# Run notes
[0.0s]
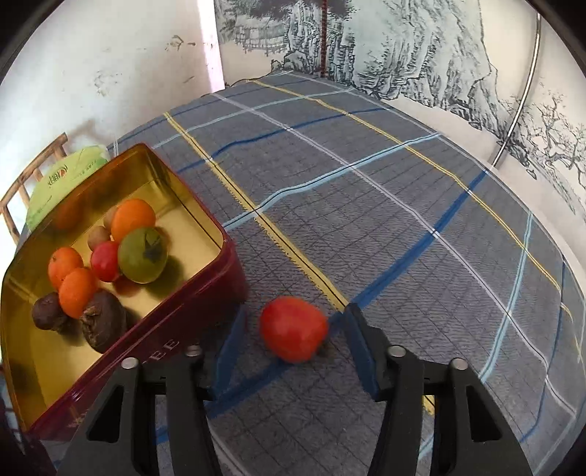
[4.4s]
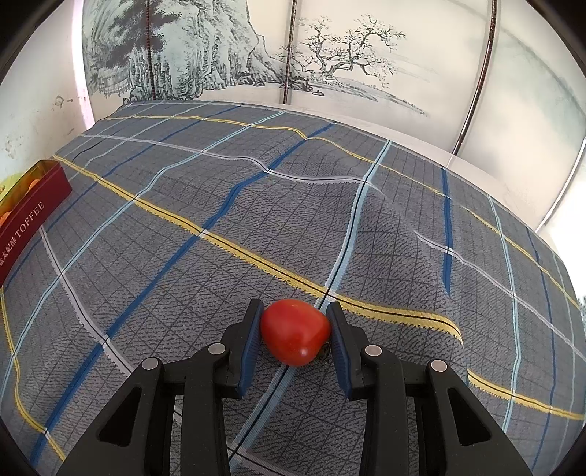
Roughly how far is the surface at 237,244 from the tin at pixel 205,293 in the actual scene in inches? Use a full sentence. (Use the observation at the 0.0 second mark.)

The estimated distance from the tin at pixel 205,293 to the surface at 237,244 is 2.6 inches.

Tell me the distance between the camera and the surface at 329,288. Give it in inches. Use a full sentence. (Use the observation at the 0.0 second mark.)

The surface at 329,288 is at a depth of 5.4 inches.

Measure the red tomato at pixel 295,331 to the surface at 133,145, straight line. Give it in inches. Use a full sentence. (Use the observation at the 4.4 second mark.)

In the real scene, the red tomato at pixel 295,331 and the surface at 133,145 are separated by 14.9 inches, point to point.

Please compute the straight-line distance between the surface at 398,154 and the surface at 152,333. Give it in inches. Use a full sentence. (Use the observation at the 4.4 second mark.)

Taking depth into account, the surface at 398,154 and the surface at 152,333 are 14.6 inches apart.

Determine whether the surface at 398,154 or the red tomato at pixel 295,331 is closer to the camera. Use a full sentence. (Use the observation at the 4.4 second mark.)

Measured from the camera, the closer of the surface at 398,154 and the red tomato at pixel 295,331 is the red tomato at pixel 295,331.

